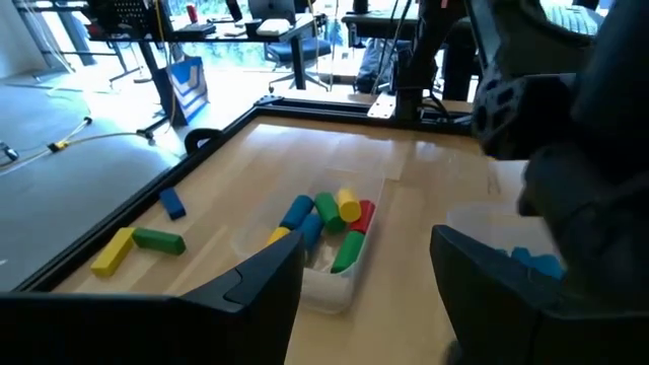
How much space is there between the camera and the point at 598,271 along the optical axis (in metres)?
0.128

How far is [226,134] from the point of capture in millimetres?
723

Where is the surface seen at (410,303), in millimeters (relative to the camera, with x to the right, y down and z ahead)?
(95, 135, 375)

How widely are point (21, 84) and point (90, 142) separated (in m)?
2.178

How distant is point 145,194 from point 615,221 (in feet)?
1.959

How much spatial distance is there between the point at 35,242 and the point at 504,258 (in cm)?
239.5

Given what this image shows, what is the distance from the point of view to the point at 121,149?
2642 millimetres

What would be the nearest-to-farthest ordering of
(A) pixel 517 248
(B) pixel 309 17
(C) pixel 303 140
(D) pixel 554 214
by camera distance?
(D) pixel 554 214 → (A) pixel 517 248 → (C) pixel 303 140 → (B) pixel 309 17

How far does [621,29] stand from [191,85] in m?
3.273

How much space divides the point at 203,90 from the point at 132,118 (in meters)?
0.734

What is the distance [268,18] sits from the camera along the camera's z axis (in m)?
2.208

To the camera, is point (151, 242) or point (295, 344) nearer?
point (295, 344)

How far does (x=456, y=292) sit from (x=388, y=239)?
0.378 m

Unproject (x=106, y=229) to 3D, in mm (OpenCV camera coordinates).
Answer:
(-331, 66, 489)

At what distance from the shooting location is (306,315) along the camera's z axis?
1.217 ft

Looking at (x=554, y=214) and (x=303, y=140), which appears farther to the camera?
(x=303, y=140)

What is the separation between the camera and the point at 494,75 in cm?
22.5

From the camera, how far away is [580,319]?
49mm

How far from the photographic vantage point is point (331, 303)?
36.8 centimetres

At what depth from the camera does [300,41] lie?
226.1 centimetres

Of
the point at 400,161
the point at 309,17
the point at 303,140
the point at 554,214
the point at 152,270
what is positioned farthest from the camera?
the point at 309,17

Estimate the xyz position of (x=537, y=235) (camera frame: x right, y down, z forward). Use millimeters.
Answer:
(288, 69, 446)

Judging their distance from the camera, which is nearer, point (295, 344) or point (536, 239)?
point (295, 344)
